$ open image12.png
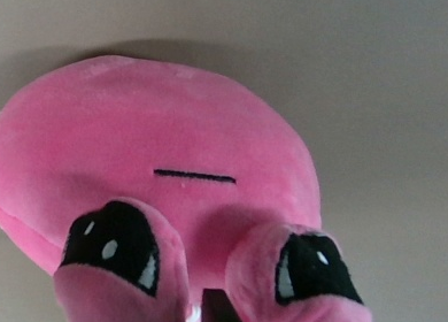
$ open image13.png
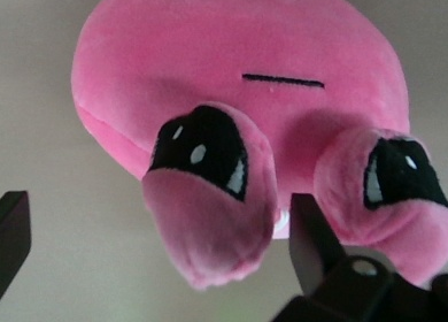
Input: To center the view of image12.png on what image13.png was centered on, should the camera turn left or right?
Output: left
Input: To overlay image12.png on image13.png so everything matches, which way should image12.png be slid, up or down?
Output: up
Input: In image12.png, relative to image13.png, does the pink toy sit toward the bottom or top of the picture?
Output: bottom
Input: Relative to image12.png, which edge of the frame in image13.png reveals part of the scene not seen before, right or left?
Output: left
